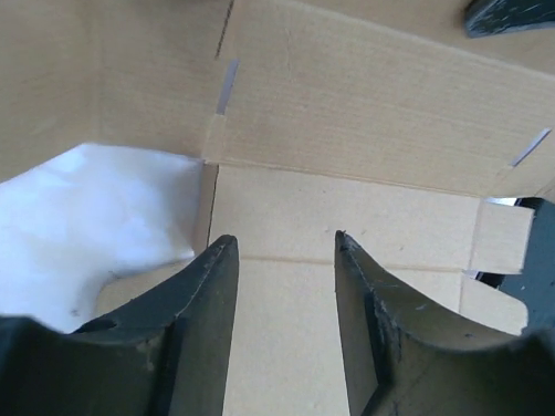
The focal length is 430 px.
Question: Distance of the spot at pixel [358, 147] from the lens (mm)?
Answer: Somewhere near 228 millimetres.

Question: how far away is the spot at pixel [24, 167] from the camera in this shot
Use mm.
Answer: It's about 186 millimetres away.

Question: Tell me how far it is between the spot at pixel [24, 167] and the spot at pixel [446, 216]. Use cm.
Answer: My estimate is 23.3 centimetres.

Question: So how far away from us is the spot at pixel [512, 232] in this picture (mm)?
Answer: The camera is 293 millimetres from the spot at pixel [512, 232].

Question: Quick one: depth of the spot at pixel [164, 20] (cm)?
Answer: That's 16.4 centimetres.

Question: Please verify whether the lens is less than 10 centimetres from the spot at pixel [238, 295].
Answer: No.

